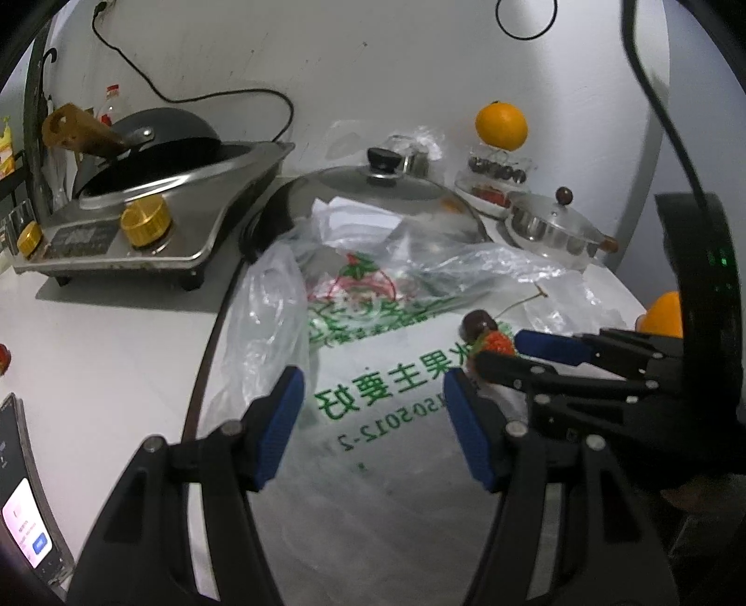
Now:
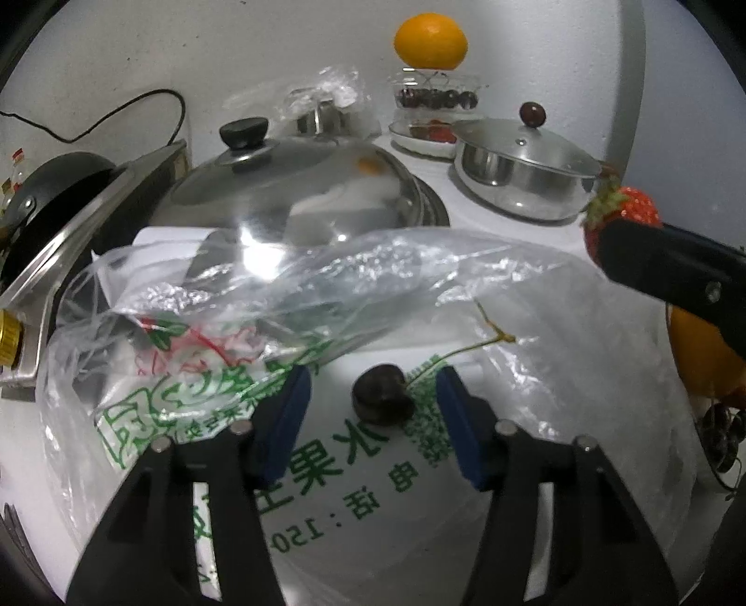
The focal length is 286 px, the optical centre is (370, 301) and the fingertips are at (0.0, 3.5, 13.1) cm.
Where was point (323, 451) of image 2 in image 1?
[444, 356]
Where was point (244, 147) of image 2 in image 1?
[382, 169]
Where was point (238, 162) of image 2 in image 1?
[374, 177]
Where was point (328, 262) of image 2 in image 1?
[469, 251]
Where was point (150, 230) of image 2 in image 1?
[344, 201]
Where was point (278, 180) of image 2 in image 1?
[403, 200]
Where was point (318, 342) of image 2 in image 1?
[447, 296]
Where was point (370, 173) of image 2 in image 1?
[452, 211]
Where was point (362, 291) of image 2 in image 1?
[485, 268]
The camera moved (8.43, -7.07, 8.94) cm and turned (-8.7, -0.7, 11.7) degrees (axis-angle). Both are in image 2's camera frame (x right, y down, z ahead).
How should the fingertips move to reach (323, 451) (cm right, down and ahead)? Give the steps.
Same point in image 1: (444, 356)
Lens distortion: too large to triangulate
Depth ≈ 11.7 cm
Right of the camera ≈ -2.2 cm
Down from the camera ≈ 6.9 cm
Offset = (right, down, depth) - fingertips = (-2.2, 6.9, 11.7) - (0.0, 3.5, 13.1) = (-2.2, 3.4, -1.4) cm
Is that point where the fingertips would close? no
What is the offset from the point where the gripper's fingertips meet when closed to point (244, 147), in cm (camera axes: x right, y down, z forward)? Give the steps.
Same point in image 1: (382, 169)
Lens distortion: too large to triangulate
Depth ≈ 18.5 cm
Right of the camera ≈ -9.9 cm
Down from the camera ≈ -12.1 cm
Offset = (right, down, depth) - fingertips = (-9.9, -12.1, 18.5) - (0.0, 3.5, 13.1) = (-9.9, -15.6, 5.4) cm
Is that point where the fingertips would close? no
